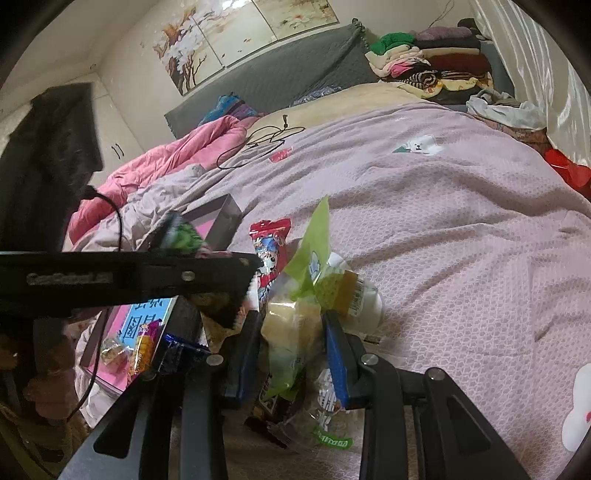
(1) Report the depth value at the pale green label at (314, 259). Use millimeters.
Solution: 124 millimeters.
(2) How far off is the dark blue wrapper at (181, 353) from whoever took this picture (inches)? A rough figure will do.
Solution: 6 inches.
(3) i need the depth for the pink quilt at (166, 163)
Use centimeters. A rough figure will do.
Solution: 83 centimeters.
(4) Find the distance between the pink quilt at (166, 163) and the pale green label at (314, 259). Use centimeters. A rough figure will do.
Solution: 101 centimeters.
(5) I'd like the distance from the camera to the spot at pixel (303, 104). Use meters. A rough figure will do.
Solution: 1.37 meters.
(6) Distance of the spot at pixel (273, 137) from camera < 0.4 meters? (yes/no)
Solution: No.
